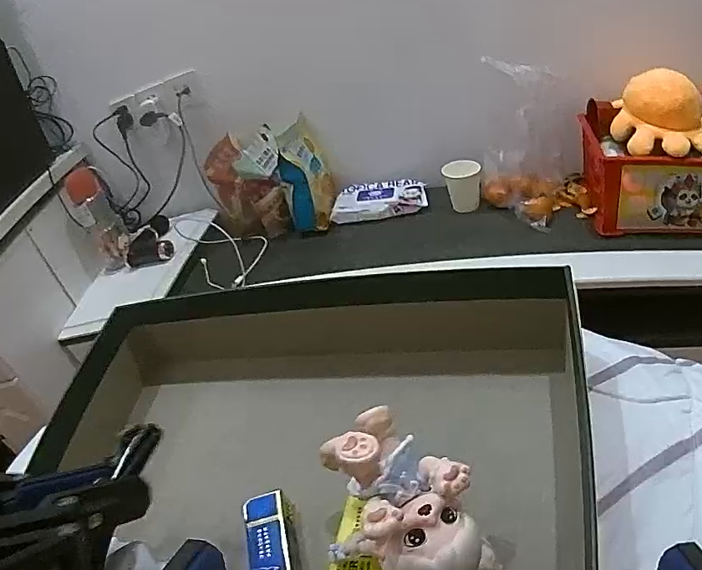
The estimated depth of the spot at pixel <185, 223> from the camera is 48 in.
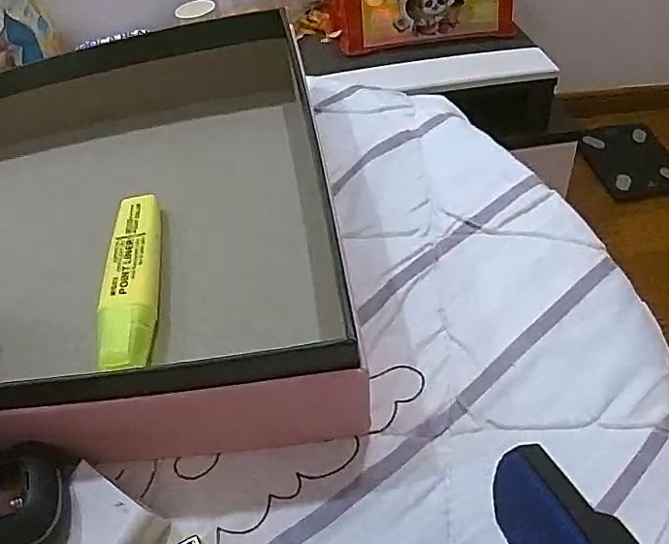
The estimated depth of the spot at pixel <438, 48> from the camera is 39 in.
